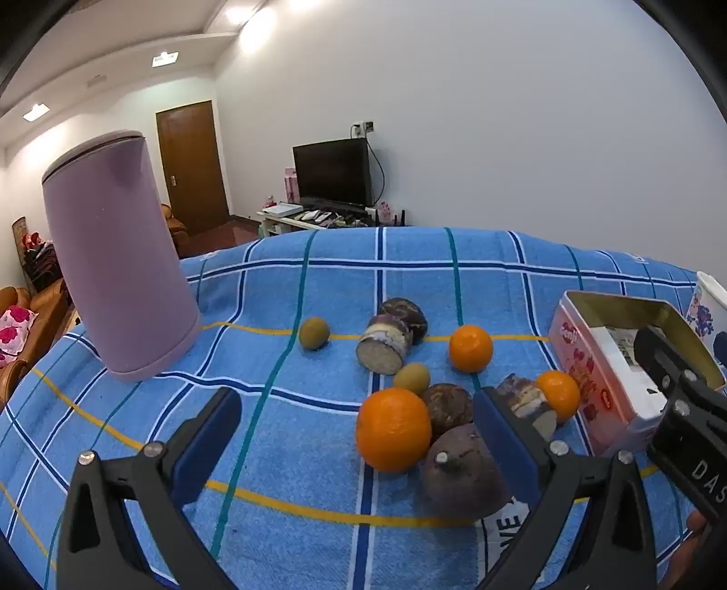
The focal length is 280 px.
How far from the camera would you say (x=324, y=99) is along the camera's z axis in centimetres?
161.5

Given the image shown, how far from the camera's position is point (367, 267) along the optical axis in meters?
0.283

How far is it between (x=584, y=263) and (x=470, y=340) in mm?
208

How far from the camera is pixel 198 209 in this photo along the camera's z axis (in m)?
3.562

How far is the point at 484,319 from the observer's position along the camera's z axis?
24.8 cm

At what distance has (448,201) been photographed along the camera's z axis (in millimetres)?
1357

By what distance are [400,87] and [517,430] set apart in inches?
68.14

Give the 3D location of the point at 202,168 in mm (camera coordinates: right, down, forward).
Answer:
(-2309, -2149, 3338)

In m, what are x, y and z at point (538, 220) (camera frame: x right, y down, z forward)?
(0.842, -0.417, 1.031)

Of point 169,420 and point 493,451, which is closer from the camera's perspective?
point 493,451

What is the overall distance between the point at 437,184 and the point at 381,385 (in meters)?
1.436

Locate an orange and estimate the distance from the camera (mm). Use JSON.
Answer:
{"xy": [392, 429], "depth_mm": 129}

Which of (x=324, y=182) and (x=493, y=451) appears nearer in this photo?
(x=493, y=451)

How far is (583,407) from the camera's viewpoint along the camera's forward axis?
151 mm

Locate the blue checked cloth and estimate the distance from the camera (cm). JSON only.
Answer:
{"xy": [282, 290], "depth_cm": 28.4}

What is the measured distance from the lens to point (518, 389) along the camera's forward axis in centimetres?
14.2

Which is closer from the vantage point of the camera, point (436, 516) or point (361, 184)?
point (436, 516)

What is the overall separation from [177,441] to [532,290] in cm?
30.8

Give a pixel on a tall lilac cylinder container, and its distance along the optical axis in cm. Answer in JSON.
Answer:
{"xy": [118, 282], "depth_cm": 17.6}

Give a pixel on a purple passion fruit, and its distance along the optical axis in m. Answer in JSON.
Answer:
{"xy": [461, 471], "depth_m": 0.101}

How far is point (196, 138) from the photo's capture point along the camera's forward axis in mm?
3054
